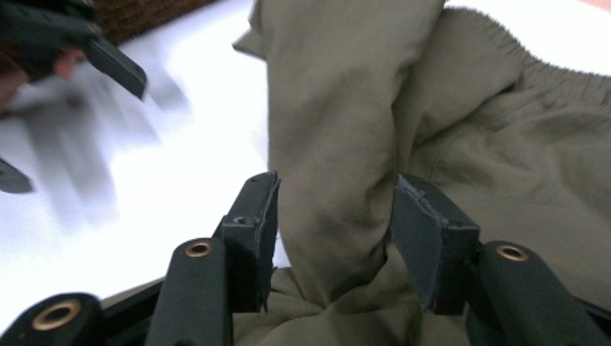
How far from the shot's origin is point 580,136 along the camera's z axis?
185 millimetres

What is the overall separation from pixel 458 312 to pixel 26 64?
1.011 ft

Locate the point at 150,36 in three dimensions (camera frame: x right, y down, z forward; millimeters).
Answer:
(-151, -133, 305)

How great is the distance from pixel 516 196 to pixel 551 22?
0.181 m

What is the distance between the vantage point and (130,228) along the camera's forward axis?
0.194m

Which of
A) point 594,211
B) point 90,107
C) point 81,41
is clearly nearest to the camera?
point 594,211

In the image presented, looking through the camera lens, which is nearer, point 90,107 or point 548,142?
point 548,142

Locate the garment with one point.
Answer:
(339, 144)

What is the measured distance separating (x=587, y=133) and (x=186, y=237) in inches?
9.70

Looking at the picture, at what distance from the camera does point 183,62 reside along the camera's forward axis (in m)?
0.278

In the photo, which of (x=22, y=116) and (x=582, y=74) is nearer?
(x=582, y=74)

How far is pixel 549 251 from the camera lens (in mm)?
155

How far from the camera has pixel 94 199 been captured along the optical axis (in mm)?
209

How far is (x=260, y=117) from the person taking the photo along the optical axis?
232 millimetres

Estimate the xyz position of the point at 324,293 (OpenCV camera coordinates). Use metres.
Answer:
(0.009, 0.057, 0.147)

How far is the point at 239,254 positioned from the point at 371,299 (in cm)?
8.6

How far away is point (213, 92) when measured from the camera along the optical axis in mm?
252

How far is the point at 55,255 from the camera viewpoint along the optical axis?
0.620 ft
